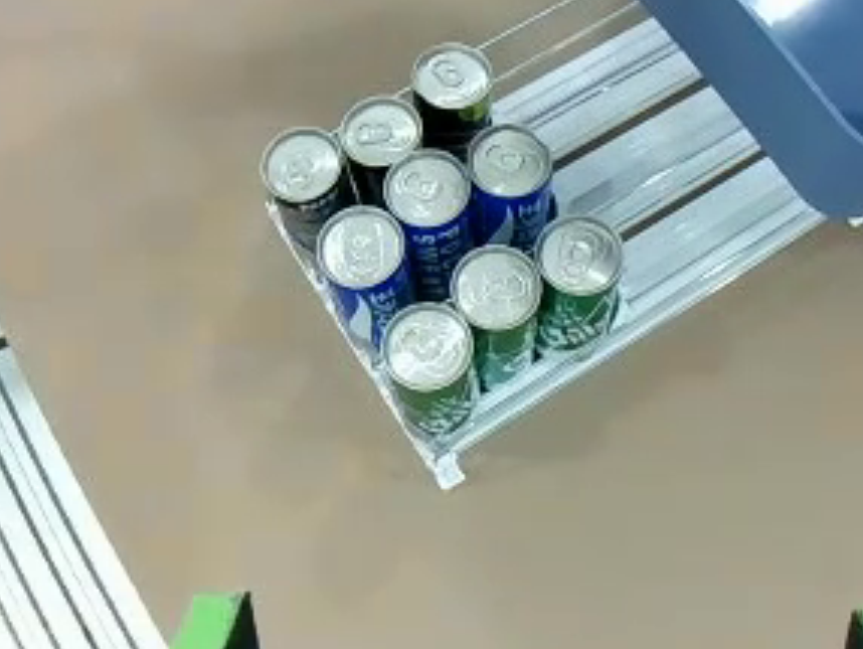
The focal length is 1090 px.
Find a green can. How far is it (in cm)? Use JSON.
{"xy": [426, 342], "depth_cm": 60.7}
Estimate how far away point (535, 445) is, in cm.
73.0
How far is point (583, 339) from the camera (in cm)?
72.5
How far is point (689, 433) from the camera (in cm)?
73.4
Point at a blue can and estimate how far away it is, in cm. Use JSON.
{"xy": [360, 249], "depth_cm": 62.6}
